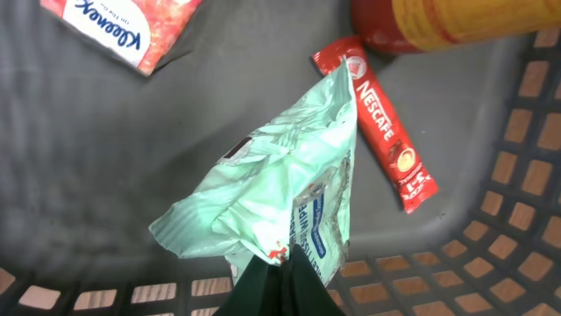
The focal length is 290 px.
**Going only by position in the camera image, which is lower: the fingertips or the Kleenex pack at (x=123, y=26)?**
The fingertips are lower in the camera image.

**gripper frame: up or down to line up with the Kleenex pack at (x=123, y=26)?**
It's up in the gripper's frame.

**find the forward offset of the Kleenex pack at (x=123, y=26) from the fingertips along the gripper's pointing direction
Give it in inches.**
4 in or so.

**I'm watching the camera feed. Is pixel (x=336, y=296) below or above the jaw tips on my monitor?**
In the picture, pixel (x=336, y=296) is below the jaw tips.

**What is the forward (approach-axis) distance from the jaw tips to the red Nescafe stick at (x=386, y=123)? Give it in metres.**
Roughly 0.13 m.

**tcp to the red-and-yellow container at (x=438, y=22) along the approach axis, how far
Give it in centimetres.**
About 8 cm along the axis.

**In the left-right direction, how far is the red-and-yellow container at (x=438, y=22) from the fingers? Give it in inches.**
It's 3 in to the right.

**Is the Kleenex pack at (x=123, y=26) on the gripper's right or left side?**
Left, no doubt.

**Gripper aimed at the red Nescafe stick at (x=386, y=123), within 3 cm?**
no

